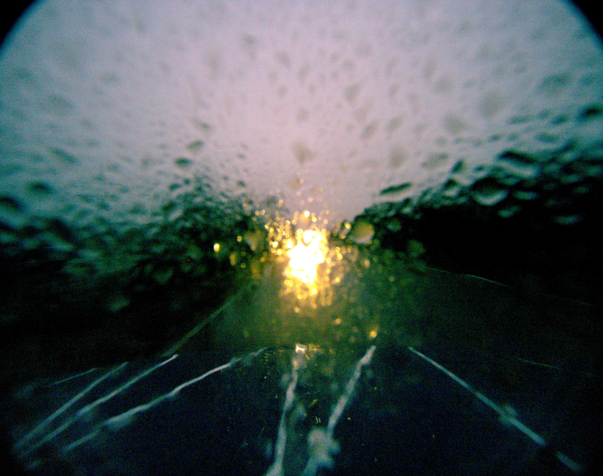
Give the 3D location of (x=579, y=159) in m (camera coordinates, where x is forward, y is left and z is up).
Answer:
(8.65, -11.32, 3.29)

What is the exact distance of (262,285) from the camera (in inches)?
307

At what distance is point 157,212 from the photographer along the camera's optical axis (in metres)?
13.9

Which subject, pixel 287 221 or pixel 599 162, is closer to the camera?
pixel 599 162

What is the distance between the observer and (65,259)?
1916 centimetres

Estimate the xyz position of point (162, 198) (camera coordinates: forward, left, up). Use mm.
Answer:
(12497, 8262, 2450)

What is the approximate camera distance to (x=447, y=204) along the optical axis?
1734 cm

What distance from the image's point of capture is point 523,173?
11.0 m

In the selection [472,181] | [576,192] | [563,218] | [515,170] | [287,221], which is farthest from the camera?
[287,221]

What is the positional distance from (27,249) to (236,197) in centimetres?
1870

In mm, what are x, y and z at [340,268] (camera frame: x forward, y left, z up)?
(11573, -2038, -1526)

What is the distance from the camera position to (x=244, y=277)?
9.34 metres

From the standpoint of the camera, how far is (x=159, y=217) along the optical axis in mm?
13703

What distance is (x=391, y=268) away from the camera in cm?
1082

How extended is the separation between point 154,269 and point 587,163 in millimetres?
17600

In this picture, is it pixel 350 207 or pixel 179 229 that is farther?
pixel 179 229

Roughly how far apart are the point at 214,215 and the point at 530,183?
60.6 feet

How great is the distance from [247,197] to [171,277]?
1884 centimetres

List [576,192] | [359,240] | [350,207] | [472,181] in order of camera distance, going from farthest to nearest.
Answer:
[359,240] → [472,181] → [576,192] → [350,207]

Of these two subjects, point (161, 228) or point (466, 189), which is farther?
point (466, 189)

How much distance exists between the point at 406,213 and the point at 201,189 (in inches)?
837

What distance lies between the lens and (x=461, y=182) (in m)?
15.3

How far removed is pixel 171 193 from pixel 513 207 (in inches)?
788
